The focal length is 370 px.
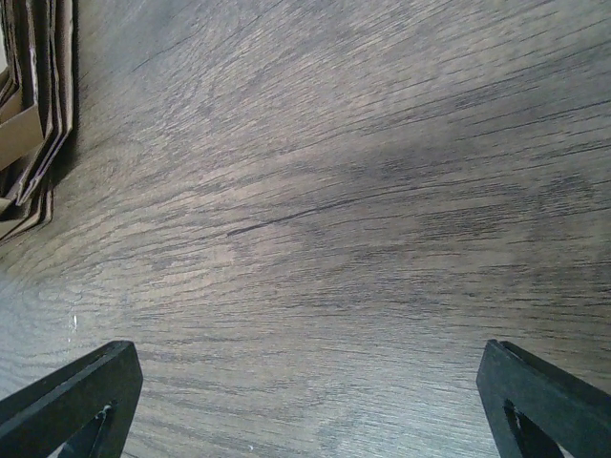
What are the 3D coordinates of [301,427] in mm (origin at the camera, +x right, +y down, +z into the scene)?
(-1, 83, 154)

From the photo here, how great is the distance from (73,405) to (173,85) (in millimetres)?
217

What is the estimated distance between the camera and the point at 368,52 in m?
0.152

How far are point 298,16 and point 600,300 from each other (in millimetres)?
167

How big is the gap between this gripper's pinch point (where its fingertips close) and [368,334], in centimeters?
5.0

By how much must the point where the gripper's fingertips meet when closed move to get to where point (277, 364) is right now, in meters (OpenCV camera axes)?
(-0.013, 0.025, 0.070)

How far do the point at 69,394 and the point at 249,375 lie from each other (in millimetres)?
114

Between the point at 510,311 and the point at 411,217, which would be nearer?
the point at 510,311

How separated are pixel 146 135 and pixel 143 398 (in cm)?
17.1

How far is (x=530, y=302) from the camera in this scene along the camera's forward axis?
109 mm

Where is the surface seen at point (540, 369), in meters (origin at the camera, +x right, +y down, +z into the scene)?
(0.049, 0.029, 0.076)

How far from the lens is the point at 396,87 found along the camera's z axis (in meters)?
0.143

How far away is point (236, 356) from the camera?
18.1cm

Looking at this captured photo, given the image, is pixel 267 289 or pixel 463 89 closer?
pixel 463 89

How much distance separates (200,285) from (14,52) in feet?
1.131

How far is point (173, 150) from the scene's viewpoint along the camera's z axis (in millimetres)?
233

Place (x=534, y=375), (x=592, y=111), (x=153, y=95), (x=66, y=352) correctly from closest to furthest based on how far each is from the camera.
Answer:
(x=534, y=375)
(x=592, y=111)
(x=153, y=95)
(x=66, y=352)

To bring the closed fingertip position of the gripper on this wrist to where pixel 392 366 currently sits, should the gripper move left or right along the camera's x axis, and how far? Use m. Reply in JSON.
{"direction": "right", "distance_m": 0.030}

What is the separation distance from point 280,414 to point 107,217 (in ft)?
0.663

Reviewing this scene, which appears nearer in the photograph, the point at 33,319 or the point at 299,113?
the point at 299,113

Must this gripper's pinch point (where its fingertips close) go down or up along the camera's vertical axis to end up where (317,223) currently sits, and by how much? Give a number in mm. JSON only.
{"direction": "up", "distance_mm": 37}

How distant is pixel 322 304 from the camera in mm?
154

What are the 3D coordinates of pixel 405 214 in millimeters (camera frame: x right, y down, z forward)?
(37, -5, 136)

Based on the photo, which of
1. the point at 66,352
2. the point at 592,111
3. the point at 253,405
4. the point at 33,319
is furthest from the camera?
the point at 33,319

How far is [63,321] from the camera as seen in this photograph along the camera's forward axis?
308 mm

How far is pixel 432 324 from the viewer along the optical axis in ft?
0.412

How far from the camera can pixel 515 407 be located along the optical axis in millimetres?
81
